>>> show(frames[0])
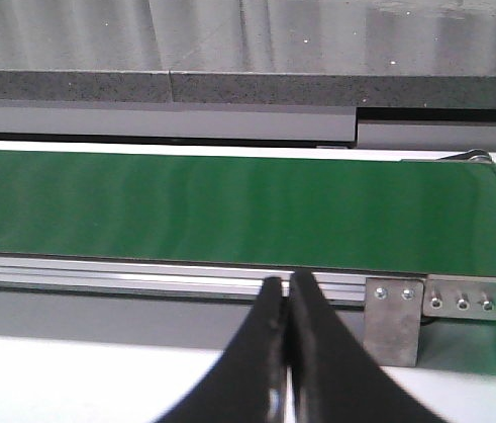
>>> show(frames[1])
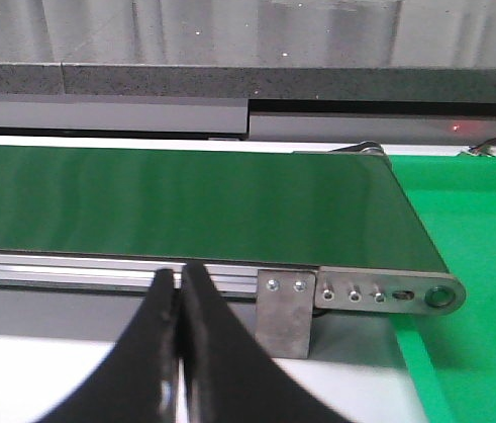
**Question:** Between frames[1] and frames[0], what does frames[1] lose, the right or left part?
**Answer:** left

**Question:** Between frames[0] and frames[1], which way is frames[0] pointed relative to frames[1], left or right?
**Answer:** left

